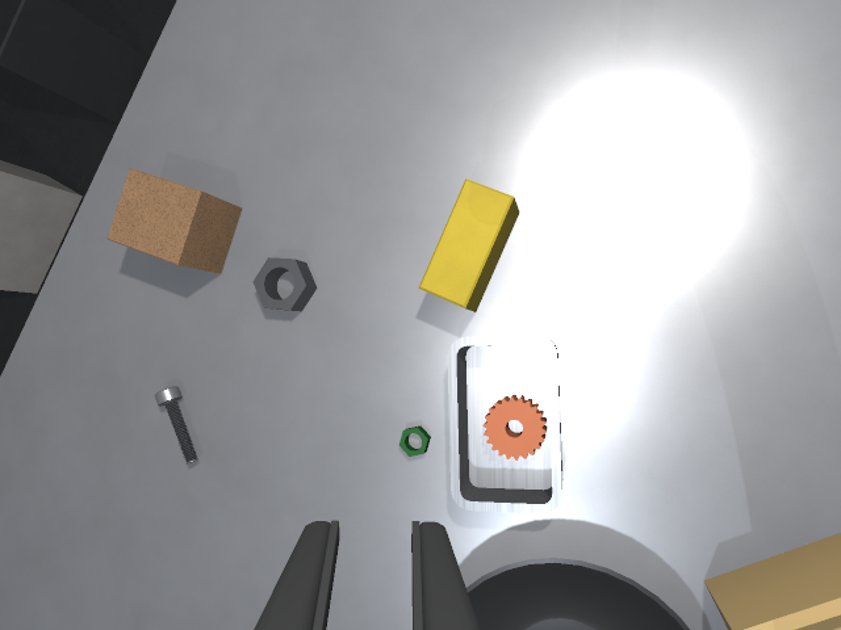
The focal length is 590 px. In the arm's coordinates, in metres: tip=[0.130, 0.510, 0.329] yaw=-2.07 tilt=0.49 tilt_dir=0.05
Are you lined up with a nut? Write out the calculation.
Nut: pixel (409, 446)
Where the gripper would land: (507, 402)
Offset right in the picture ≈ -0.073 m
Offset up in the picture ≈ -0.036 m
Picture right, in the arm's axes = (cos(yaw), sin(yaw)) = (cos(-2.07), sin(-2.07)) = (-0.479, -0.878)
Picture up, in the arm's axes = (-sin(yaw), cos(yaw)) = (0.878, -0.479)
Move = offset right · picture right + offset up · picture up = -0.073 · (-0.479, -0.878) + (-0.036) · (0.878, -0.479) = (0.003, 0.081) m
New position = tip + move = (0.130, 0.510) + (0.003, 0.081) = (0.133, 0.591) m
Length of the move = √(0.003² + 0.081²) = 0.081 m
Lined up (within 0.02 m)? 0.081 ≥ 0.02, so no
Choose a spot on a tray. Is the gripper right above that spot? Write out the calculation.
Tray: pixel (469, 406)
Where the gripper would land: (507, 402)
Offset right in the picture ≈ -0.029 m
Offset up in the picture ≈ -0.006 m
Picture right, in the arm's axes = (cos(yaw), sin(yaw)) = (cos(-2.07), sin(-2.07)) = (-0.479, -0.878)
Picture up, in the arm's axes = (-sin(yaw), cos(yaw)) = (0.878, -0.479)
Move = offset right · picture right + offset up · picture up = -0.029 · (-0.479, -0.878) + (-0.006) · (0.878, -0.479) = (0.009, 0.028) m
New position = tip + move = (0.130, 0.510) + (0.009, 0.028) = (0.139, 0.538) m
Length of the move = √(0.009² + 0.028²) = 0.029 m
Lined up (within 0.02 m)? 0.029 ≥ 0.02, so no
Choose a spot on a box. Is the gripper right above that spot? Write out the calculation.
Box: pixel (174, 222)
Where the gripper would land: (507, 402)
Offset right in the picture ≈ -0.237 m
Offset up in the picture ≈ 0.125 m
Picture right, in the arm's axes = (cos(yaw), sin(yaw)) = (cos(-2.07), sin(-2.07)) = (-0.479, -0.878)
Picture up, in the arm's axes = (-sin(yaw), cos(yaw)) = (0.878, -0.479)
Move = offset right · picture right + offset up · picture up = -0.237 · (-0.479, -0.878) + 0.125 · (0.878, -0.479) = (0.223, 0.148) m
New position = tip + move = (0.130, 0.510) + (0.223, 0.148) = (0.353, 0.658) m
Length of the move = √(0.223² + 0.148²) = 0.268 m
Lined up (within 0.02 m)? 0.268 ≥ 0.02, so no
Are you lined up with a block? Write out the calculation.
Block: pixel (471, 246)
Where the gripper would land: (507, 402)
Offset right in the picture ≈ -0.022 m
Offset up in the picture ≈ 0.102 m
Picture right, in the arm's axes = (cos(yaw), sin(yaw)) = (cos(-2.07), sin(-2.07)) = (-0.479, -0.878)
Picture up, in the arm's axes = (-sin(yaw), cos(yaw)) = (0.878, -0.479)
Move = offset right · picture right + offset up · picture up = -0.022 · (-0.479, -0.878) + 0.102 · (0.878, -0.479) = (0.100, -0.030) m
New position = tip + move = (0.130, 0.510) + (0.100, -0.030) = (0.230, 0.480) m
Length of the move = √(0.100² + (-0.030)²) = 0.104 m
Lined up (within 0.02 m)? 0.104 ≥ 0.02, so no
